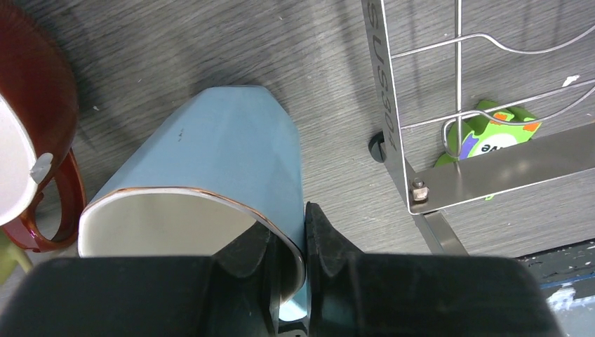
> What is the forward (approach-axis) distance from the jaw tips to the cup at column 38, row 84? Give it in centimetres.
roughly 2 cm
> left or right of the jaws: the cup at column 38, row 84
left
